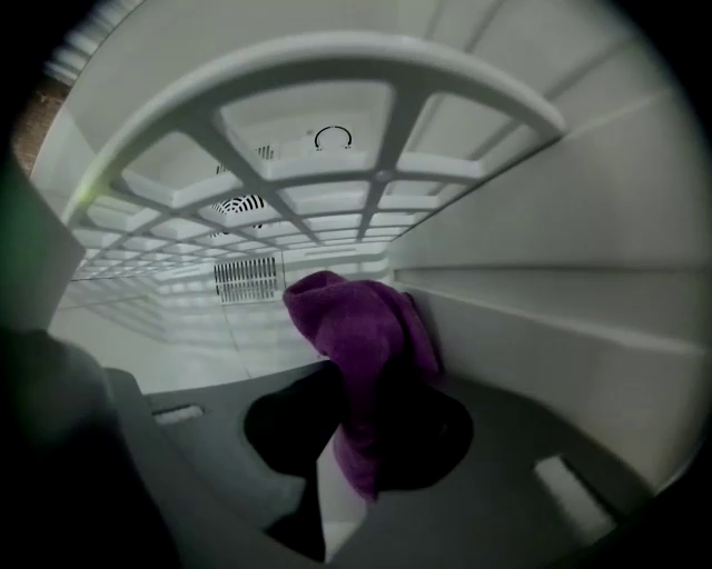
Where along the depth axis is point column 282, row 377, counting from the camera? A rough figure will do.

Approx. 3 inches.

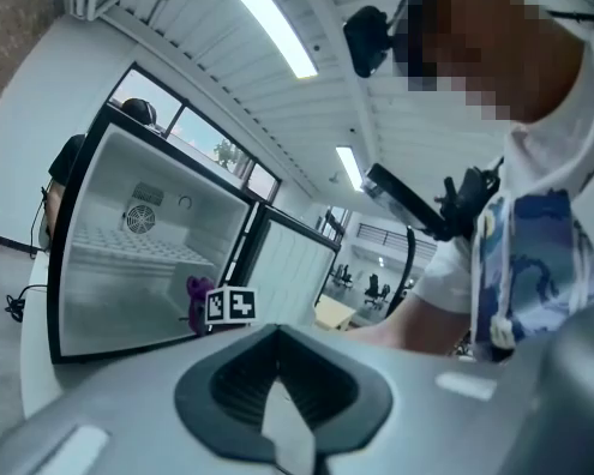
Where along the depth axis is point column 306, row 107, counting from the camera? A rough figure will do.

Approx. 80 inches.

